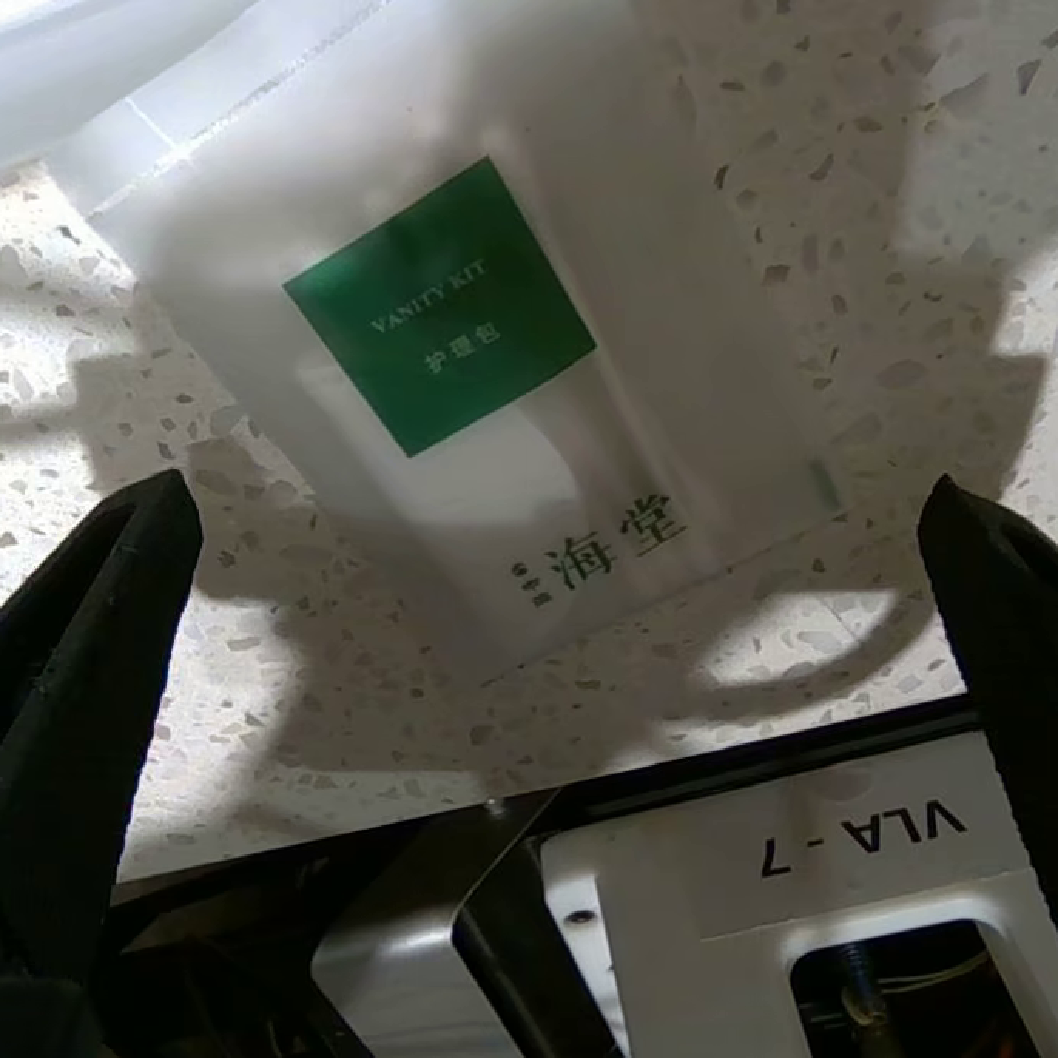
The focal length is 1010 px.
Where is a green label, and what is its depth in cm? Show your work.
Position in the image: (435, 306)
Opposite edges: (349, 374), (542, 252)
Span in the image = sqrt((542 - 349)^2 + (374 - 252)^2) = 228 px
Physical span: about 3.0 cm
Distance = focal length * physical span / span in the image = 1010 * 3.0 / 228 = 13.3 cm
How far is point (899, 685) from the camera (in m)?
0.175
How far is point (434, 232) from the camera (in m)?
0.122
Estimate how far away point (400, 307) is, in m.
0.128
